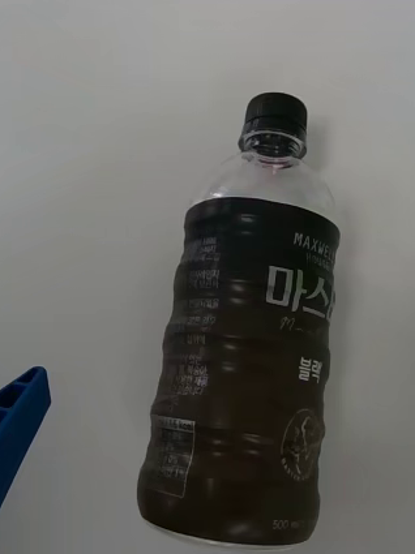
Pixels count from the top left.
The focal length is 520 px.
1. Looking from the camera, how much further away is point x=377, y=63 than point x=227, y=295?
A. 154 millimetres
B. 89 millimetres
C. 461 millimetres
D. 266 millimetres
B
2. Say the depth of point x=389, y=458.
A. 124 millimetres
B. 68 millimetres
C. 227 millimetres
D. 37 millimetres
C
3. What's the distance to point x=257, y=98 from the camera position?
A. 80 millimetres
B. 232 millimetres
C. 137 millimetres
B
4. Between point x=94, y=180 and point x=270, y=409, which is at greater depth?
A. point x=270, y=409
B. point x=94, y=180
B
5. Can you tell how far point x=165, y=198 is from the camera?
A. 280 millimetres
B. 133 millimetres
A
